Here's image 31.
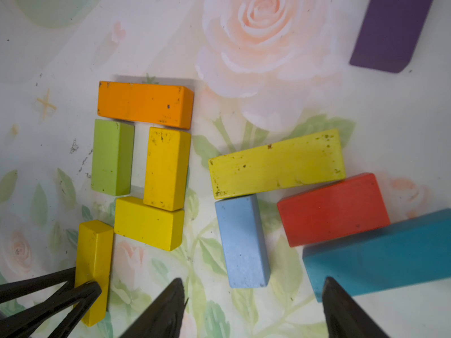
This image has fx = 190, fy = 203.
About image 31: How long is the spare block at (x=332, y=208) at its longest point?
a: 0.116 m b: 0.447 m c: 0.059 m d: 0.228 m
c
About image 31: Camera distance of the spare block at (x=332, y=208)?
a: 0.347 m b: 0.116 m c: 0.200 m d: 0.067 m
b
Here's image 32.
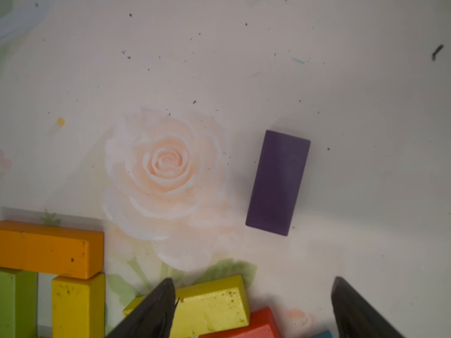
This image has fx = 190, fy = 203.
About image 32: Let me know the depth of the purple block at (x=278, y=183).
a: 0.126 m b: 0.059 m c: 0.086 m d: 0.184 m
a
